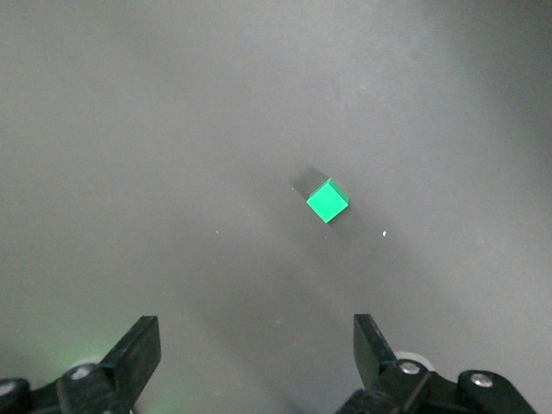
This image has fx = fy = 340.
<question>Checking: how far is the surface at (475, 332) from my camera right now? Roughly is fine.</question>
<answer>approximately 432 millimetres</answer>
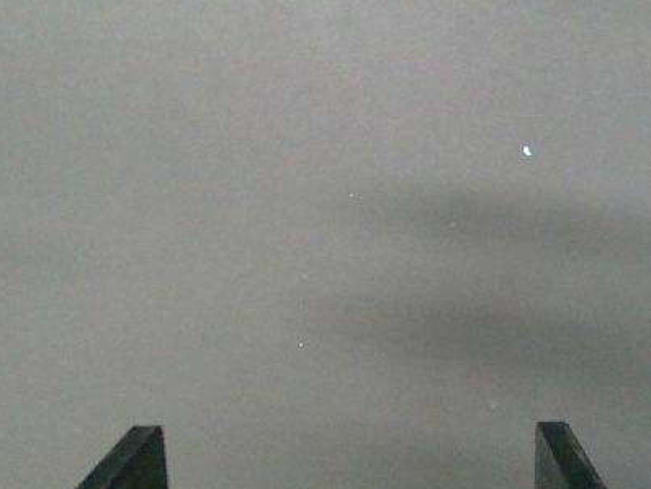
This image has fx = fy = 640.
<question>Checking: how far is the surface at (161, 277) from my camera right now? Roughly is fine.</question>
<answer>approximately 501 millimetres</answer>
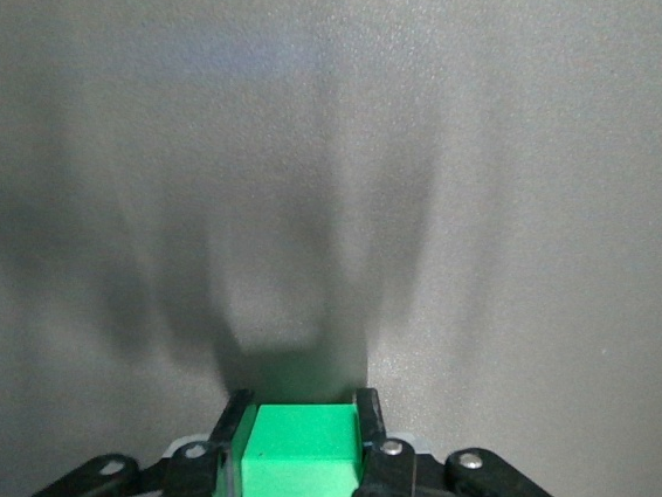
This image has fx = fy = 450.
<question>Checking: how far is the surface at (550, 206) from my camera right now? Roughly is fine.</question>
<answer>approximately 154 millimetres</answer>
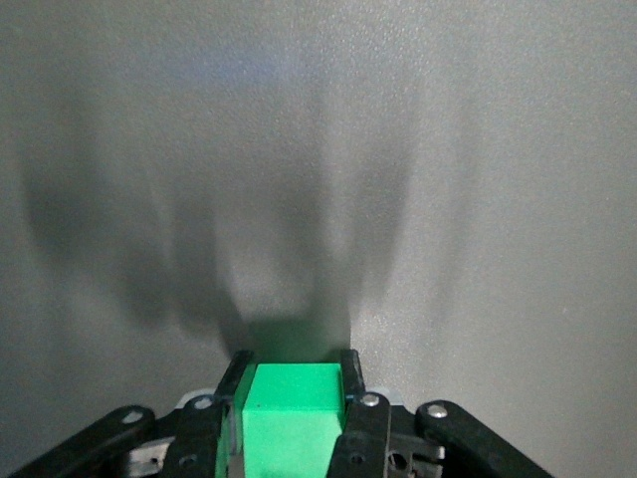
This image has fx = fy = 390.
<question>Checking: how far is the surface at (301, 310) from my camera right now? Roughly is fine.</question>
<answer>approximately 159 millimetres</answer>
